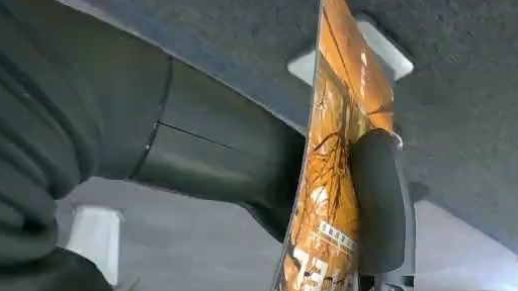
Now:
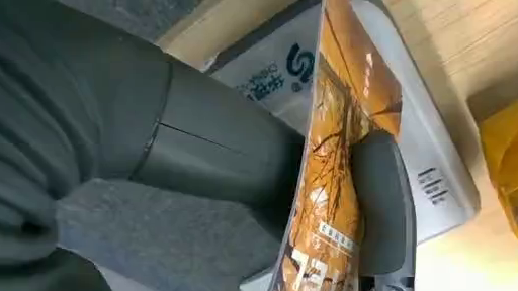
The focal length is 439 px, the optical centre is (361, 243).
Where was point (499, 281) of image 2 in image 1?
out of view
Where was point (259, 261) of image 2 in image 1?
[308, 33]
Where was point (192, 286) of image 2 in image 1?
[239, 66]
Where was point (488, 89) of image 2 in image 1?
out of view
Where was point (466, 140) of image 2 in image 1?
out of view
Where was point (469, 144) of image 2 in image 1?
out of view
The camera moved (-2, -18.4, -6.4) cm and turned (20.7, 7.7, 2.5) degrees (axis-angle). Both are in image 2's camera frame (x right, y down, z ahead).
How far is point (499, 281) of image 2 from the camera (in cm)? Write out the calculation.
Match in image 1: out of view, so can't triangulate
Depth ≈ 31.9 cm
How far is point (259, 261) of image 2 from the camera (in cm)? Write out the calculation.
Match in image 1: (308, 33)
Lens distortion: small
Corrected for the turn = (308, 33) rotated by (-20.7, -7.7, -2.5) degrees = (249, 206)
Parallax in y = 206 − 261 = -55 px
Pixels from centre = 206 − 243 = -37 px
Depth = (focal length × move down − pixels from centre × move ahead) ÷ parallax = (439 × (-18.4) − (-37) × (-6.4)) ÷ (-55) = (-8077.6 − 236.8) ÷ (-55) = -8314.4 ÷ (-55) = 151.2 cm
